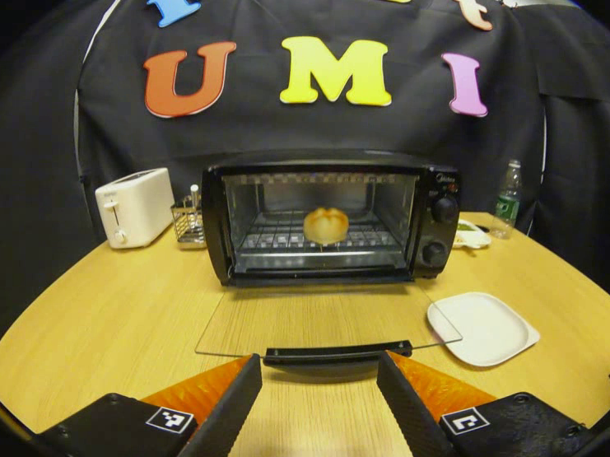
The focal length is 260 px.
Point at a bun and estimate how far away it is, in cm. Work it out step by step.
Pixel: (326, 222)
Edge pixels: (304, 225), (347, 228)
Size in pixels = sqrt((347 - 304)^2 + (228 - 225)^2) = 43 px
Actual size ≈ 6.5 cm
Depth = focal length * actual size / size in pixels = 260 * 6.5 / 43 = 39.3 cm
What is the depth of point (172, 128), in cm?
59.9
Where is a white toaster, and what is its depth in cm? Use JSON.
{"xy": [136, 198], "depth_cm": 41.0}
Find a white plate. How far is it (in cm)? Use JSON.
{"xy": [498, 333], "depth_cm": 25.5}
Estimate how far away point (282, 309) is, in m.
0.319
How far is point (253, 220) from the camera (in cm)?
46.5
